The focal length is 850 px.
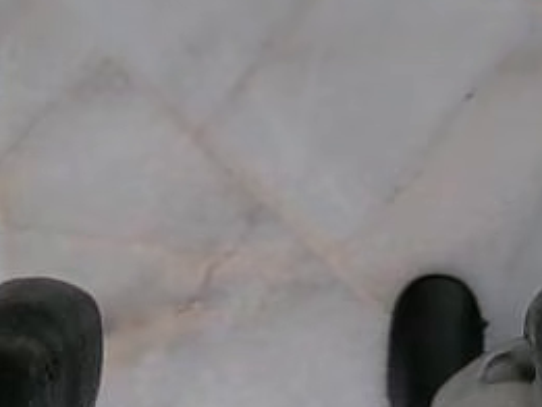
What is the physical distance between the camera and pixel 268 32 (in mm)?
659

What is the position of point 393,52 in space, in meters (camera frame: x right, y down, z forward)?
(0.093, -0.113, 0.646)

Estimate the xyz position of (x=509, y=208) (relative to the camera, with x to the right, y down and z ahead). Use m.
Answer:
(0.178, 0.005, 0.628)

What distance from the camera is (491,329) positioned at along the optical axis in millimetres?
622

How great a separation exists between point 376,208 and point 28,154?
0.280 metres

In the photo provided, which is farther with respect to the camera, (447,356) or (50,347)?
(447,356)

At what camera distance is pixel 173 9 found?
2.196 ft

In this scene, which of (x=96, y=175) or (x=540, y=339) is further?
(x=96, y=175)

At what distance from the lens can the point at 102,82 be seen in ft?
2.204

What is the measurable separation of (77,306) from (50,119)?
1.980 ft

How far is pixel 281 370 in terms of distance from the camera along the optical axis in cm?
63.7

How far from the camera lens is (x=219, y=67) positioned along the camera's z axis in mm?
661

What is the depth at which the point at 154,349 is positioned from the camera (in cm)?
64.9

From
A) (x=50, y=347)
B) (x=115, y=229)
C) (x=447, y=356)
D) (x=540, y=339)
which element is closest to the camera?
(x=50, y=347)

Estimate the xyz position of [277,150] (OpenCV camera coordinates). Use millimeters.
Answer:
(5, -39, 651)

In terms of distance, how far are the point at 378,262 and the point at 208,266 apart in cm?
13.1

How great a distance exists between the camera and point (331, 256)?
640mm

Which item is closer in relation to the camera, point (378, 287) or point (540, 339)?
point (540, 339)

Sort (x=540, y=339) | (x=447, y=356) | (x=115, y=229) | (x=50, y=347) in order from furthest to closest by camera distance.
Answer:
(x=115, y=229), (x=447, y=356), (x=540, y=339), (x=50, y=347)

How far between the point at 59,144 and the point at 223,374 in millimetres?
224

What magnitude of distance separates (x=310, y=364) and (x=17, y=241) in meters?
0.252

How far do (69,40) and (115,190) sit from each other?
0.125 meters

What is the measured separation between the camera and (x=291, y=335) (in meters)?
0.638
